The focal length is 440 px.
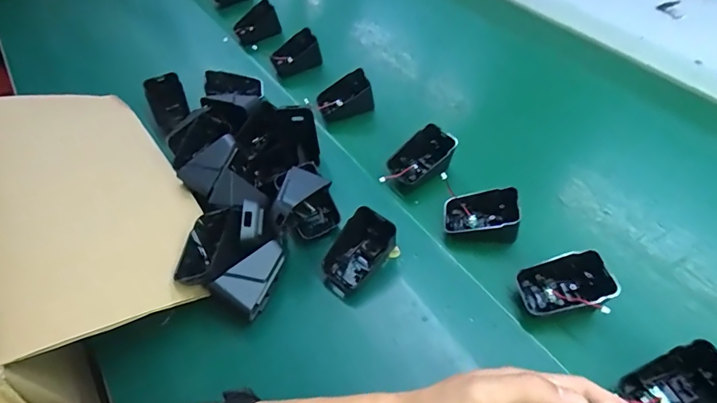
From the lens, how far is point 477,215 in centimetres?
42.1

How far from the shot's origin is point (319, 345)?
1.221 ft

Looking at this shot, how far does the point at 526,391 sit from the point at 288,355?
0.666 ft

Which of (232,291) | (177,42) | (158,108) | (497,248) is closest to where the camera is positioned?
(232,291)

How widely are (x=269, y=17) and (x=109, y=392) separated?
1.693 feet

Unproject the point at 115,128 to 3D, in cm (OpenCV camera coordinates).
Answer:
(-31.9, -9.6, 57.7)

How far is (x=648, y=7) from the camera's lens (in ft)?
2.21

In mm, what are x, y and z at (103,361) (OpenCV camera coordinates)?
(-215, 135, 372)

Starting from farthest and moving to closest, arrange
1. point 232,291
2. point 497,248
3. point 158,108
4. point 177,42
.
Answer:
point 177,42 → point 158,108 → point 497,248 → point 232,291

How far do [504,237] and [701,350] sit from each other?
0.17 meters

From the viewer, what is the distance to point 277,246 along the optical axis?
375 mm

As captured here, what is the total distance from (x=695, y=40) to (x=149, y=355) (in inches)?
30.57

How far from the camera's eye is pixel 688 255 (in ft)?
1.30

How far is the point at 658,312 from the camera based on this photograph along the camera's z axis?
0.37 meters

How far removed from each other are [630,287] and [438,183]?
0.20m

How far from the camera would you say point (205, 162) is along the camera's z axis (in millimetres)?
444

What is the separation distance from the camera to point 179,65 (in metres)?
1.42

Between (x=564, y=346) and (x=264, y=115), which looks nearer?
(x=564, y=346)

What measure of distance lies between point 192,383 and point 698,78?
2.239 feet

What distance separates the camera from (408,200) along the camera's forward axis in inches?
17.72

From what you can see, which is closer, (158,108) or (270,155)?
(270,155)

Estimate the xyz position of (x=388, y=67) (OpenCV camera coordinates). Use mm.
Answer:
(42, -186, 611)

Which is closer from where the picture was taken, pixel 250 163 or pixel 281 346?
pixel 281 346
